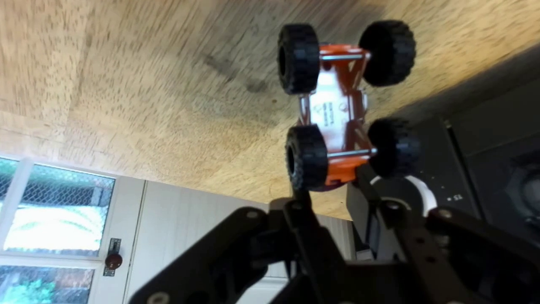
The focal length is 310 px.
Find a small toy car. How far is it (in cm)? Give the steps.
Location: (319, 132)
Endpoints: (346, 44), (351, 180)
Size in pixels = √((351 - 346)² + (180 - 44)²) = 136 px
Real size ≈ 5.9 cm
Depth = focal length · real size / size in pixels = 310 · 5.9 / 136 = 13.4 cm
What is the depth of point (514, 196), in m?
0.152
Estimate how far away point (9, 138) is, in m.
0.244
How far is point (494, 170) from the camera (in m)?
0.160
